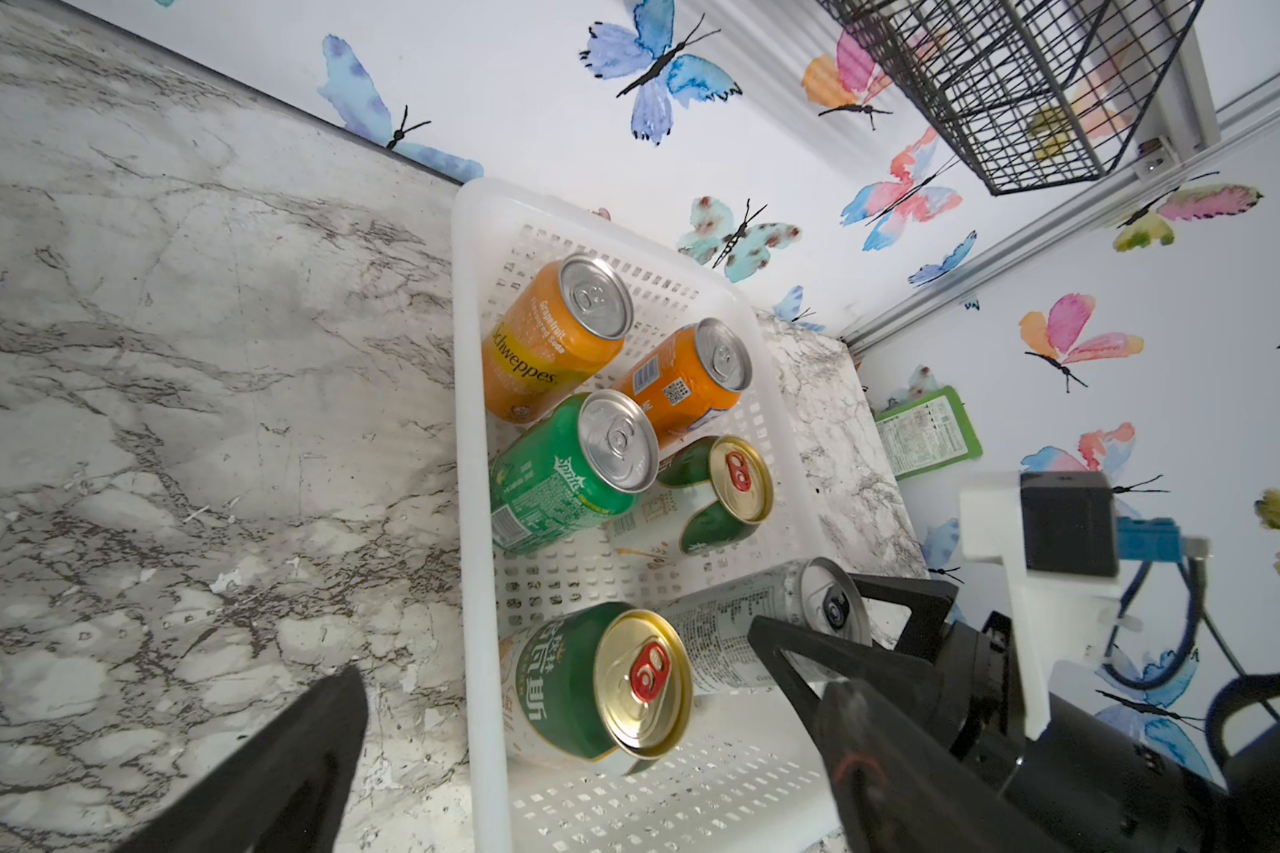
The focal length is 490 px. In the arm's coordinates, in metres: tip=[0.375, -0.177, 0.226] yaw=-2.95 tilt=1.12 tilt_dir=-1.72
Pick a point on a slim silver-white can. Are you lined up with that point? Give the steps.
Slim silver-white can: at (739, 629)
Spot straight below the gripper: (349, 728)
Error right in the image: about 0.148 m
Error up in the image: about 0.039 m
Image right, in the arm's axes = (cos(yaw), sin(yaw)) = (cos(-2.95), sin(-2.95)) = (-0.982, -0.190)
Image up, in the arm's axes = (-sin(yaw), cos(yaw)) = (0.190, -0.982)
Move = error right * image right + error up * image up = 0.148 * (-0.982, -0.190) + 0.039 * (0.190, -0.982) = (-0.138, -0.066) m
Target = tip + move = (0.375, -0.177) + (-0.138, -0.066) = (0.237, -0.243) m
Length of the move = sqrt((-0.138)^2 + (-0.066)^2) = 0.153 m
Lined up (within 0.02 m)? 0.153 >= 0.02, so no
